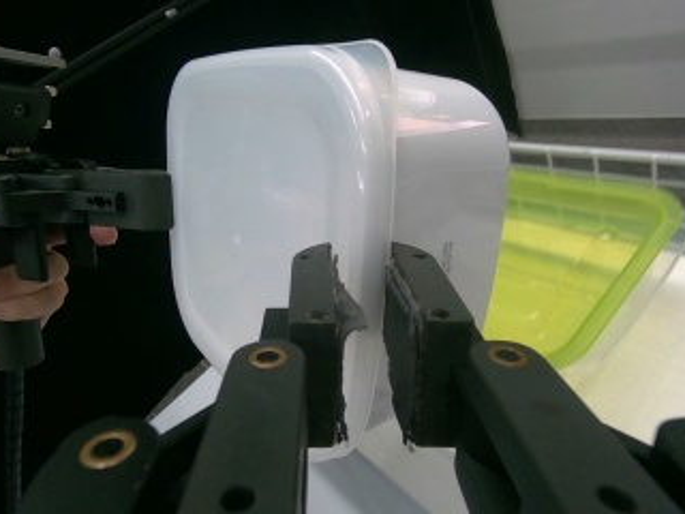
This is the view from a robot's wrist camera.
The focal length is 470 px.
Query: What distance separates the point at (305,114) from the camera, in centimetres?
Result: 12.2
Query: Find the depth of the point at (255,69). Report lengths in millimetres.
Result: 141
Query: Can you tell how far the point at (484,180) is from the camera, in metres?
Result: 0.160
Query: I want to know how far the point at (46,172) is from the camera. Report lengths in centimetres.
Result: 21.2
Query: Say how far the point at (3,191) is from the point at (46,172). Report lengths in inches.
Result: 1.5
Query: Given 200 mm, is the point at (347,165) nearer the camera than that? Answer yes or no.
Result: Yes.
